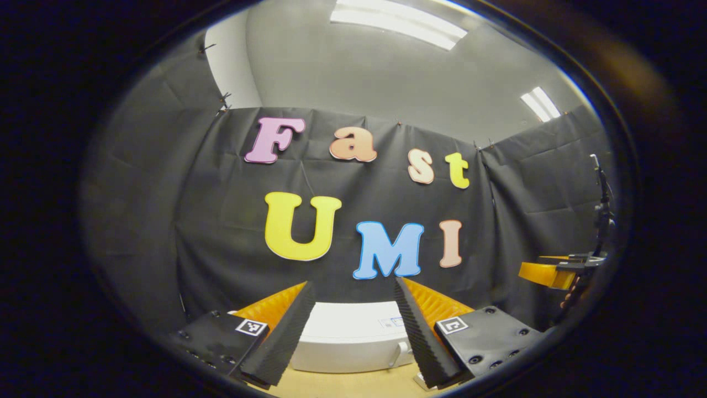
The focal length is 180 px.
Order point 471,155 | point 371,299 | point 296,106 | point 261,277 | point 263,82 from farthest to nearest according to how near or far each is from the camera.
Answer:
point 296,106 → point 263,82 → point 471,155 → point 371,299 → point 261,277

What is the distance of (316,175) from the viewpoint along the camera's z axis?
0.845 meters

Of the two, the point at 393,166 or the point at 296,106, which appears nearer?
the point at 393,166

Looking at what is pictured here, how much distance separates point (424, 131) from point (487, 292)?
53.03 inches

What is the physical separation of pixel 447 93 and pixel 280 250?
2.638m

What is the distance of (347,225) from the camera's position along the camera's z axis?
31.38 inches

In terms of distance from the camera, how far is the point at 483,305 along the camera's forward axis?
694mm

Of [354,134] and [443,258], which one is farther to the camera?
[354,134]

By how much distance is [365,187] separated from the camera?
88.2 centimetres

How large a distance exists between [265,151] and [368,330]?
0.997m

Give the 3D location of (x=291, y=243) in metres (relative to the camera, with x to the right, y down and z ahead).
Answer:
(-0.263, 0.200, 0.698)

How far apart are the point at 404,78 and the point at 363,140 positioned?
5.279 ft

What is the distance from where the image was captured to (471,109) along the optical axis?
1.795 meters

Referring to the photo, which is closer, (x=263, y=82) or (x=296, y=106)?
(x=263, y=82)

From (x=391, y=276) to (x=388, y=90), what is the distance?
2.363 metres

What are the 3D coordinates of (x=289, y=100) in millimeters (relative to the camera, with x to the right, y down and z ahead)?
(-972, -1742, 2129)

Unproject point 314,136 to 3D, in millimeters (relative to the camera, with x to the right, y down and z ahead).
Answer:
(-219, -417, 918)

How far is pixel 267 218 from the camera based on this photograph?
0.706 meters

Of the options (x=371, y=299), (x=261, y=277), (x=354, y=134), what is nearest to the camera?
(x=261, y=277)

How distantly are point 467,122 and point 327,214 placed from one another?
2708 millimetres

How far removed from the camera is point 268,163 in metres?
0.804

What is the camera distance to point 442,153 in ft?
3.624

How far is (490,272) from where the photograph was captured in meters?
0.781
